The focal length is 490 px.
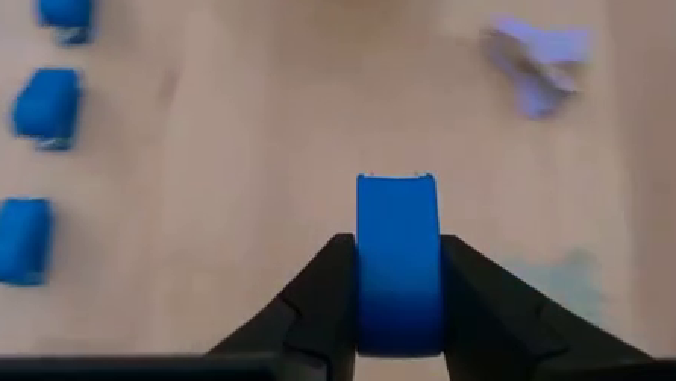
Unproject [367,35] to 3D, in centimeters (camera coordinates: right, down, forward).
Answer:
(1.6, -8.3, 26.3)

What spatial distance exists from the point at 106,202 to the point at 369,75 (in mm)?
144

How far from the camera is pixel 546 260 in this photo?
239mm

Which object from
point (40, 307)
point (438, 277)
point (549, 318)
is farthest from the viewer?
point (40, 307)

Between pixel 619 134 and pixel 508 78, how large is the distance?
6.6cm

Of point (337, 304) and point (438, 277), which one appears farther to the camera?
point (438, 277)

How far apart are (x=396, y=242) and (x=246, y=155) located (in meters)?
0.16

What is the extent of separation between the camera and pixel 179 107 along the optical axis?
0.820 ft

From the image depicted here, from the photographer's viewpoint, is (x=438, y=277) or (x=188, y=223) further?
(x=188, y=223)

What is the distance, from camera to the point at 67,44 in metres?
0.26

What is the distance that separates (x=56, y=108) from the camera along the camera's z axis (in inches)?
8.93

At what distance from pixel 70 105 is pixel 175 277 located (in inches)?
3.78

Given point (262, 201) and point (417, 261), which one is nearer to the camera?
point (417, 261)

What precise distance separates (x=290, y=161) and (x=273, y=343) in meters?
0.19

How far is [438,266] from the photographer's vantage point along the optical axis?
9.4 centimetres

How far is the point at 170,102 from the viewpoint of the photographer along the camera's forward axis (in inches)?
9.84

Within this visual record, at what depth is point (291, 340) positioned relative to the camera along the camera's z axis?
62 millimetres

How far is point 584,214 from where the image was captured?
245 millimetres

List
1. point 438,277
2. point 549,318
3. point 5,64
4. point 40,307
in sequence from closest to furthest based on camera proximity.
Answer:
point 549,318
point 438,277
point 40,307
point 5,64

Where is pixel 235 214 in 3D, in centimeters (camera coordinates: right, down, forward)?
(-4.9, 1.2, 23.9)

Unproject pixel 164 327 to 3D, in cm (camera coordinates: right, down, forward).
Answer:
(-7.8, 6.2, 22.6)

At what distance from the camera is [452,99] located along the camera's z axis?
0.841ft

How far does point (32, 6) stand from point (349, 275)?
0.26 metres
